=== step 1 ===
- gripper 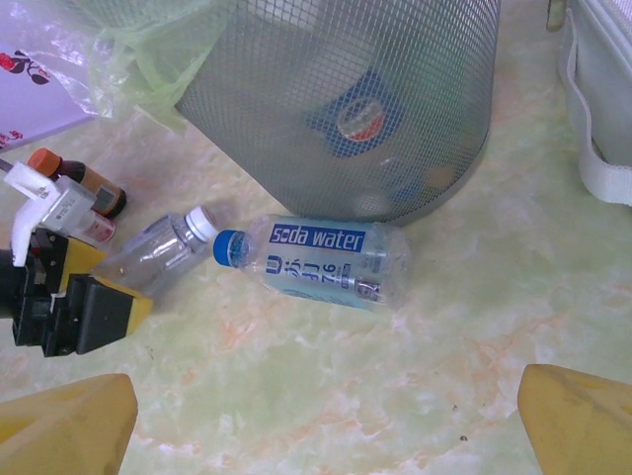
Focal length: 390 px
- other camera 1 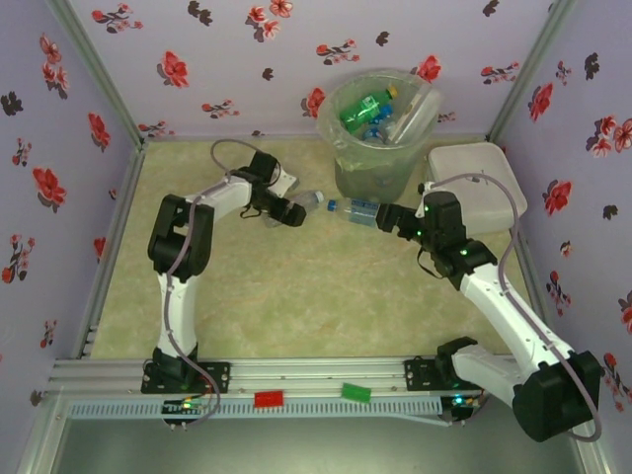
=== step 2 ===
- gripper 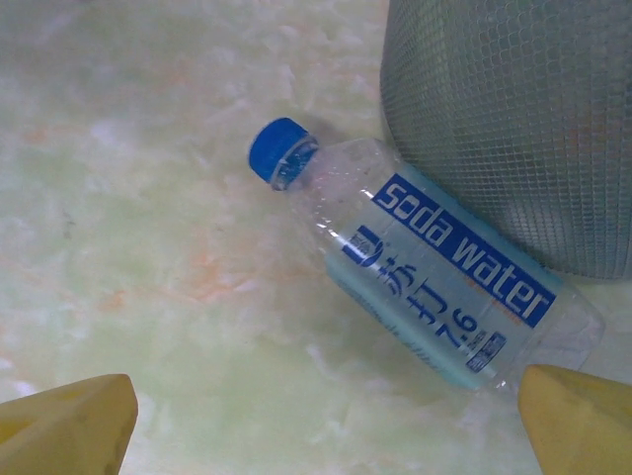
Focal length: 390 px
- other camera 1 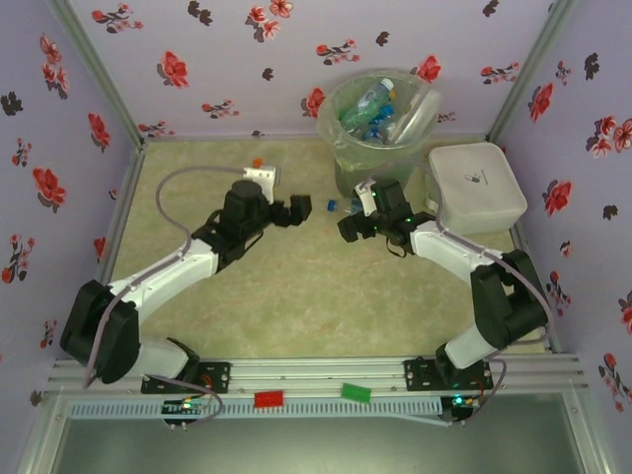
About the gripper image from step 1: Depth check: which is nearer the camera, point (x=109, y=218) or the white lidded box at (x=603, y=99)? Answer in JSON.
{"value": "white lidded box at (x=603, y=99)"}
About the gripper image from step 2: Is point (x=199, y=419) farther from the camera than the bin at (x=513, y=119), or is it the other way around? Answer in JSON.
{"value": "point (x=199, y=419)"}
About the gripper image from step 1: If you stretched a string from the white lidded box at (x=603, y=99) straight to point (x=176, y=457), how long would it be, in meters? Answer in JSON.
{"value_m": 0.40}
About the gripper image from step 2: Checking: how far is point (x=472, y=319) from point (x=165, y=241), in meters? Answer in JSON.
{"value_m": 0.16}
